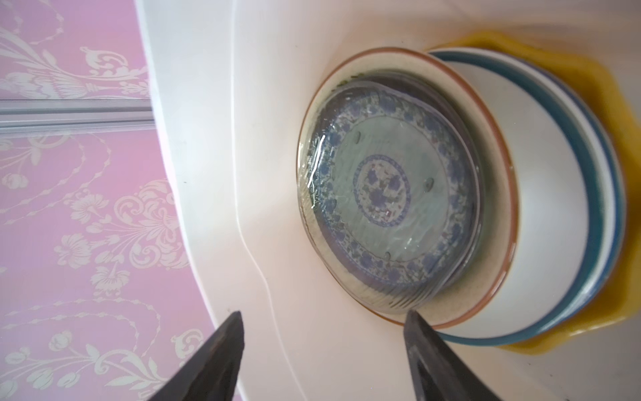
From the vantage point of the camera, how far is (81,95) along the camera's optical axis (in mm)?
370

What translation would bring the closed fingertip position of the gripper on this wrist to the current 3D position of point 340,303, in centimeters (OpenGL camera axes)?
(1.7, -4.1, -10.8)

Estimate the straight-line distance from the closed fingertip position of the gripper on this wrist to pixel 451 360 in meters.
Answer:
0.048

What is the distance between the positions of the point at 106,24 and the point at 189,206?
0.888 feet

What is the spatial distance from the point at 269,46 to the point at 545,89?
0.507 ft

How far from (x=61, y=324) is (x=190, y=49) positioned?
452 mm

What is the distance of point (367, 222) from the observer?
0.637 feet

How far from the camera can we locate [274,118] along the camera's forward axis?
0.196m

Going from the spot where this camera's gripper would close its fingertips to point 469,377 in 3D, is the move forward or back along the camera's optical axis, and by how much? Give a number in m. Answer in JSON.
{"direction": "back", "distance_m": 0.032}

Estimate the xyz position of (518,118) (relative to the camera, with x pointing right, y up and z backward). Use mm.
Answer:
(89, 33, -102)

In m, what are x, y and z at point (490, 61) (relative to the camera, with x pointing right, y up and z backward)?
(0.081, 0.061, -0.109)

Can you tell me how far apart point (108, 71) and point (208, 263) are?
0.353 meters

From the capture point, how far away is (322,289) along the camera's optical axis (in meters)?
0.209

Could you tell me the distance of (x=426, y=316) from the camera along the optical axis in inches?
5.81

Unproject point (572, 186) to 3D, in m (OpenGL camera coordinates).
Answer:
(0.105, 0.004, -0.094)

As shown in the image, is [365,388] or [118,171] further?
[118,171]

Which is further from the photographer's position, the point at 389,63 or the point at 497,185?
the point at 389,63

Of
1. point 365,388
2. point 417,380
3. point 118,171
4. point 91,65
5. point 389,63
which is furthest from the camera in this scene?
point 118,171

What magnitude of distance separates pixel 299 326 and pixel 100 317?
15.42 inches

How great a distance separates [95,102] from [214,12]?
414 millimetres

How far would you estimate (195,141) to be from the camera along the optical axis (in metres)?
0.173

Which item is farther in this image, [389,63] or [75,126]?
[75,126]

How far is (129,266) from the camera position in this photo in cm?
39.3

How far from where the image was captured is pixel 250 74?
0.165 meters

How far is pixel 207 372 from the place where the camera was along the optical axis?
0.066m

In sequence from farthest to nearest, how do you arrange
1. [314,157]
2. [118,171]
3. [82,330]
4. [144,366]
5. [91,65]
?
1. [118,171]
2. [144,366]
3. [82,330]
4. [91,65]
5. [314,157]

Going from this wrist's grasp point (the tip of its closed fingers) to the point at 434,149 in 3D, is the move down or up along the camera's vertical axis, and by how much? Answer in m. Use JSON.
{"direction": "up", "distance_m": 0.076}
